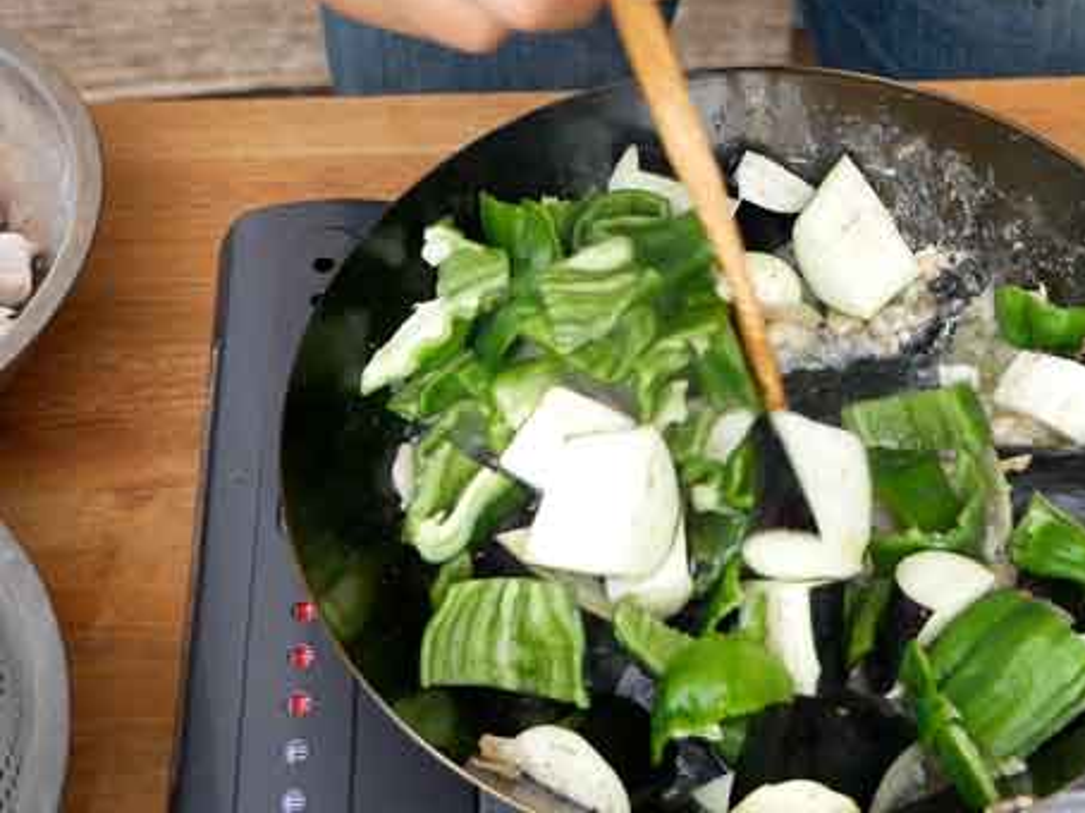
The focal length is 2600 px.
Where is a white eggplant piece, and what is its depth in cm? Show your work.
Pixel: (851, 245)
Endpoints: (830, 170), (871, 316)
Size in pixels = sqrt((871 - 830)^2 + (316 - 170)^2) = 152 px
True size: about 4.9 cm
Depth = focal length * true size / size in pixels = 2600 * 4.9 / 152 = 83.8 cm
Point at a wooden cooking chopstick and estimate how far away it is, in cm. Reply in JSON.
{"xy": [696, 170], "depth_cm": 75.3}
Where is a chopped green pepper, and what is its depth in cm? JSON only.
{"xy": [1016, 673], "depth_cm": 73.2}
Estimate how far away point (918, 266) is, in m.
0.858
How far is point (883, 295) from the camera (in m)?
0.839
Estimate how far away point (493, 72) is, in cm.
102.7
